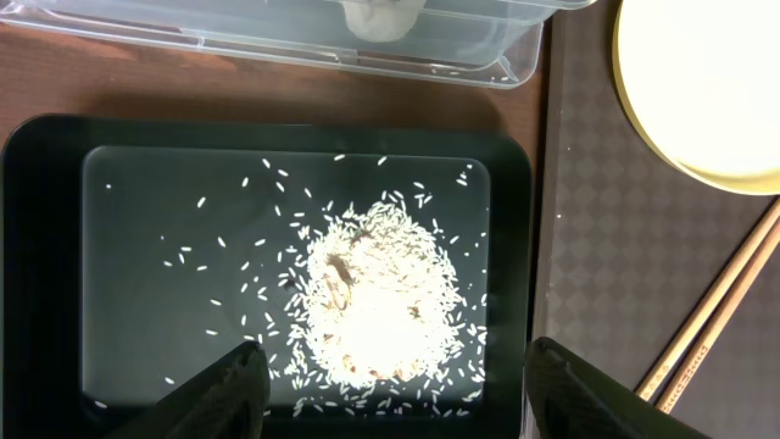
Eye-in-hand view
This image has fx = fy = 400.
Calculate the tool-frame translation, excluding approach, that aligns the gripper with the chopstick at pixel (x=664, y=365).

0.181 m to the right and 0.128 m down.

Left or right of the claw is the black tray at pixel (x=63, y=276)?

Left.

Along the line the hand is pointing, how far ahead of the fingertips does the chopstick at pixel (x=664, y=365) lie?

0.121 m.

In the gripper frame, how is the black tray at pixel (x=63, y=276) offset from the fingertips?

0.188 m to the left, 0.055 m down and 0.116 m forward.

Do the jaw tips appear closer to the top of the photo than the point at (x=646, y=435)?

Yes.

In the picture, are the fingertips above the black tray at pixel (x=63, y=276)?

No.

